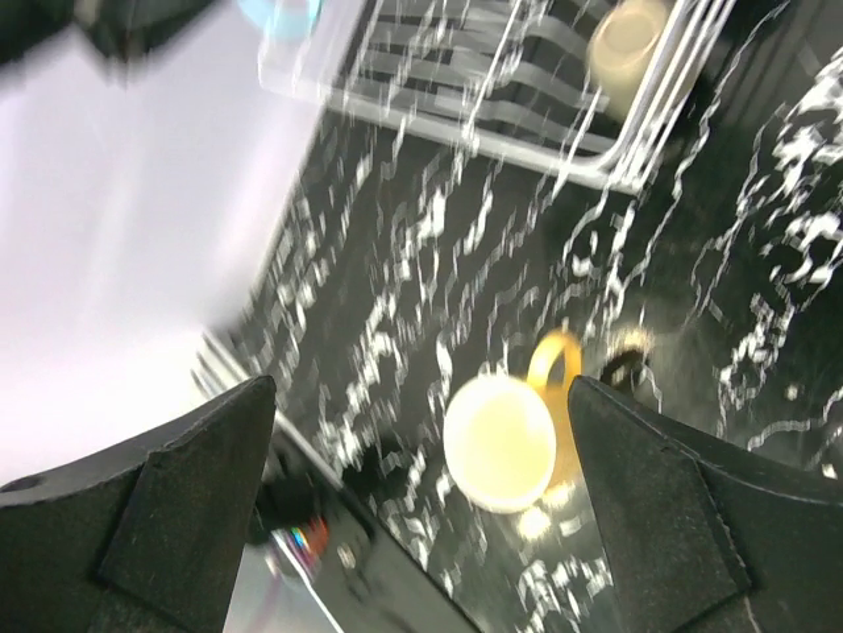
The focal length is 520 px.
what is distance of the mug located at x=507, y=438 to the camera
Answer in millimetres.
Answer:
323
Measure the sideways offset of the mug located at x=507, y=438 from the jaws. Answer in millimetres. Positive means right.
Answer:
+53
